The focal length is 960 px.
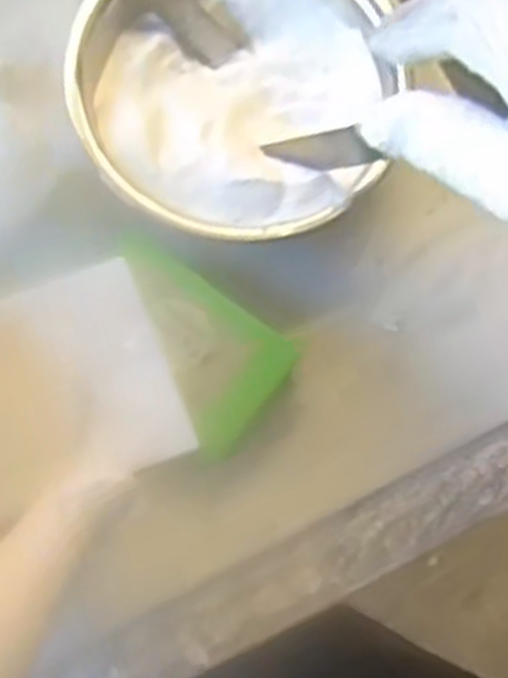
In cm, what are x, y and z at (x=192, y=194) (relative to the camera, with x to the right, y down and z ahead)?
(-2.8, -6.1, 43.3)

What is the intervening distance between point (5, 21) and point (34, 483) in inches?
10.61

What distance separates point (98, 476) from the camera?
32.7 centimetres

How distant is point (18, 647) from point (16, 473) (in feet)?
0.193

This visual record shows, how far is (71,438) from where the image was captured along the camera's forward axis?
0.329m

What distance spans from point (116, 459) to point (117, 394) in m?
0.024

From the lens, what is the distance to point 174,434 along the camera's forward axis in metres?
0.340

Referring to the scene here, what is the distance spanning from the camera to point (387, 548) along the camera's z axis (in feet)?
1.478

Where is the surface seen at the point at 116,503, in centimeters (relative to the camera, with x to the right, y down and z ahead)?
(-4.8, 5.7, 32.6)

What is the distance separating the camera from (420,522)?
0.458 m

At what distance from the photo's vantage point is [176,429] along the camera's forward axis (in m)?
0.341

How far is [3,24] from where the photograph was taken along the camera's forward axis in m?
0.490

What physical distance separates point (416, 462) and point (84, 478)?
0.636ft

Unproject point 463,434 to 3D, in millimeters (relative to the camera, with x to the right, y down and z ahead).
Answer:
(101, 48, 472)

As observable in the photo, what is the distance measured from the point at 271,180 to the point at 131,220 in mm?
65

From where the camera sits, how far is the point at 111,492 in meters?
0.326

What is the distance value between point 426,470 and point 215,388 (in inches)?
4.57

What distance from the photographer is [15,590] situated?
29.8 centimetres
